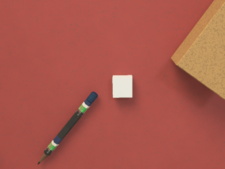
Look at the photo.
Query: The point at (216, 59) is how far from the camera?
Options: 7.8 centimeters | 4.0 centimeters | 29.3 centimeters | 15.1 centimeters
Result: 29.3 centimeters
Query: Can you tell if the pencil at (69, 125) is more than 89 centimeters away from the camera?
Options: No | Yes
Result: No
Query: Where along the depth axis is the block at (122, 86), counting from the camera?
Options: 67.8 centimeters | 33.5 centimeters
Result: 33.5 centimeters
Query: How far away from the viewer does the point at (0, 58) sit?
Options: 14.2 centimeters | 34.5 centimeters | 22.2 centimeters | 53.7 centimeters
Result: 34.5 centimeters
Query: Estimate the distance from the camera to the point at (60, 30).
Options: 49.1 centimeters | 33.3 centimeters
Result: 33.3 centimeters
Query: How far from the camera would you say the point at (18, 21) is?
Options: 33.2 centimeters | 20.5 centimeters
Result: 33.2 centimeters
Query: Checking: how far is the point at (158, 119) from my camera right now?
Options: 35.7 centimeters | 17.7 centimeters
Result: 35.7 centimeters
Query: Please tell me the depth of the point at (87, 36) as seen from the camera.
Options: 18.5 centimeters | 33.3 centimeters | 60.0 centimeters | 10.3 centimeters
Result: 33.3 centimeters
